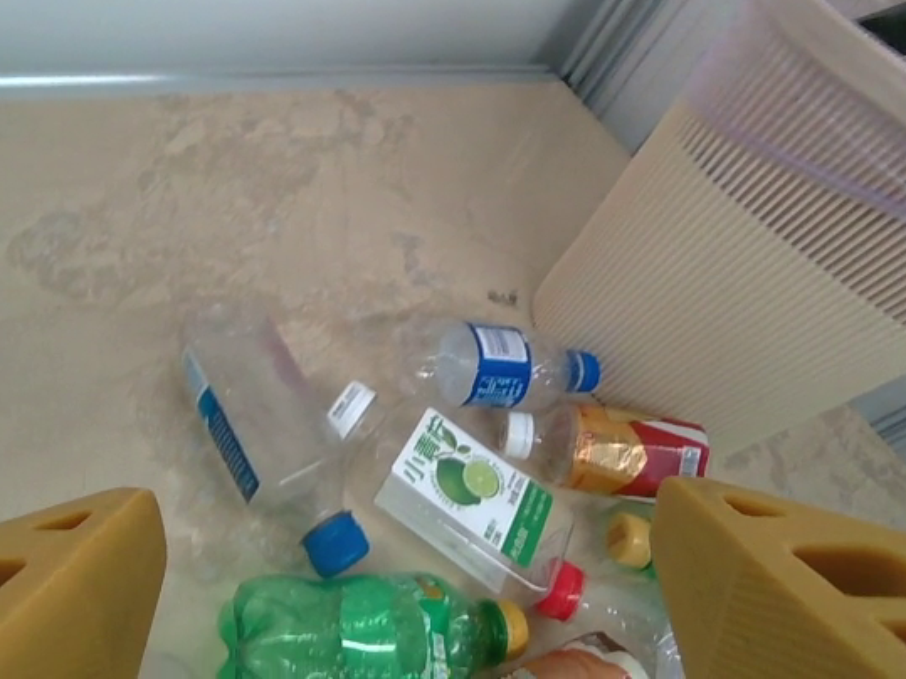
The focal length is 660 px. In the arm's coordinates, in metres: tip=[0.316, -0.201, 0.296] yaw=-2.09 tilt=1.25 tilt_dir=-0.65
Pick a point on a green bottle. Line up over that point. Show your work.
Green bottle: at (372, 619)
Where the gripper would land: below the picture
Gap right in the picture: about 0.073 m
Gap up in the picture: about 0.051 m
Picture right, in the arm's axes = (cos(yaw), sin(yaw)) = (cos(-2.09), sin(-2.09)) = (-0.496, -0.868)
Picture up, in the arm's axes = (-sin(yaw), cos(yaw)) = (0.868, -0.496)
Move = gap right * picture right + gap up * picture up = 0.073 * (-0.496, -0.868) + 0.051 * (0.868, -0.496) = (0.008, -0.089) m
New position = tip + move = (0.316, -0.201) + (0.008, -0.089) = (0.324, -0.290) m
Length of the move = sqrt(0.008^2 + (-0.089)^2) = 0.089 m
Lined up already (within 0.02 m)? 0.089 >= 0.02, so no
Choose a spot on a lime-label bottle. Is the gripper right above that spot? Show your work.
Lime-label bottle: at (463, 493)
Where the gripper would land: below the picture
Gap right in the picture: about 0.130 m
Gap up in the picture: about 0.126 m
Picture right, in the arm's axes = (cos(yaw), sin(yaw)) = (cos(-2.09), sin(-2.09)) = (-0.496, -0.868)
Picture up, in the arm's axes = (-sin(yaw), cos(yaw)) = (0.868, -0.496)
Move = gap right * picture right + gap up * picture up = 0.130 * (-0.496, -0.868) + 0.126 * (0.868, -0.496) = (0.045, -0.175) m
New position = tip + move = (0.316, -0.201) + (0.045, -0.175) = (0.361, -0.376) m
Length of the move = sqrt(0.045^2 + (-0.175)^2) = 0.181 m
Lined up (within 0.02 m)? 0.181 >= 0.02, so no
